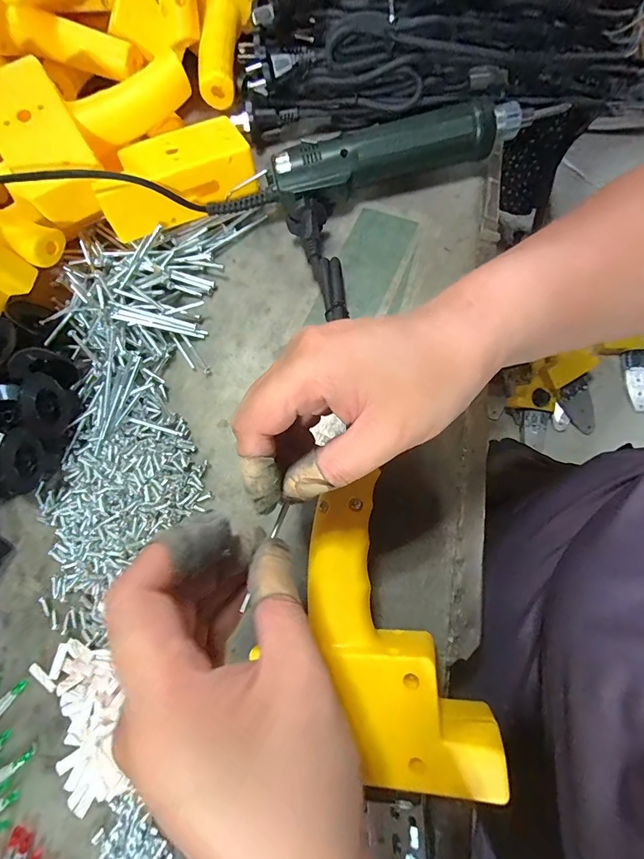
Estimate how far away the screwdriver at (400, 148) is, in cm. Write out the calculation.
Edges: (267, 178), (568, 109)
Physical size across the line of sight: about 25.9 cm
Size in the image = sqrt((568 - 267)^2 + (178 - 109)^2) = 309 px
Focal length: about 390 px
Distance = focal length * physical size / size in the image = 390 * 25.9 / 309 = 32.7 cm
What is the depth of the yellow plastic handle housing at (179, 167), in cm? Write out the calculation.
Edges: (99, 205), (252, 153)
Physical size across the line of sight: about 13.3 cm
Size in the image = sqrt((252 - 99)^2 + (205 - 153)^2) = 162 px
Distance = focal length * physical size / size in the image = 390 * 13.3 / 162 = 32.0 cm
